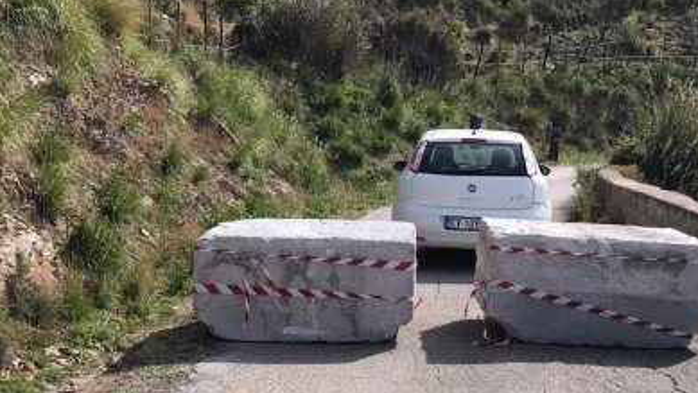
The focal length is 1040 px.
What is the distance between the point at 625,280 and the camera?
7982mm

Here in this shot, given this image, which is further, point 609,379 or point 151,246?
point 151,246

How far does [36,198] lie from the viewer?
8957mm

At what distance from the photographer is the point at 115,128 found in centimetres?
1151

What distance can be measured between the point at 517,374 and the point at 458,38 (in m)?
33.8

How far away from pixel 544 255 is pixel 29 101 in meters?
4.83

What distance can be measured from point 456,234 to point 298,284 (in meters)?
3.88

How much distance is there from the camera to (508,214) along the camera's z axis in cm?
1146

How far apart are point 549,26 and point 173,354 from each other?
139ft

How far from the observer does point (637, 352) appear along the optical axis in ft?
25.8

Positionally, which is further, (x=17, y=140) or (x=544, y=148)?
(x=544, y=148)

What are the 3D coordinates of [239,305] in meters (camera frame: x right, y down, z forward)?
(-0.85, 0.85, 8.10)

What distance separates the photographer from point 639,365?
7.43m

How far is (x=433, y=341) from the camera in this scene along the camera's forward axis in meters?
8.22

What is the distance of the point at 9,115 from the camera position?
356 inches

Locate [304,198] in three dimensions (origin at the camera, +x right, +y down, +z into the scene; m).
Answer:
(-0.72, 0.03, 16.95)

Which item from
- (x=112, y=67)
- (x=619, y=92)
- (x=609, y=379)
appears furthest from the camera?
(x=619, y=92)

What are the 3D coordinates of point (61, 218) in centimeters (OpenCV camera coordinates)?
(-249, 19, 919)

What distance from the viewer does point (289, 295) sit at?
8069mm

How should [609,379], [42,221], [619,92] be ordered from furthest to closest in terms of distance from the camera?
[619,92] > [42,221] > [609,379]

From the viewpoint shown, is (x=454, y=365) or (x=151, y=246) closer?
(x=454, y=365)

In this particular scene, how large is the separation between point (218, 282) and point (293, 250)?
637 millimetres

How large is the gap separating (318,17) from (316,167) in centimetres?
745
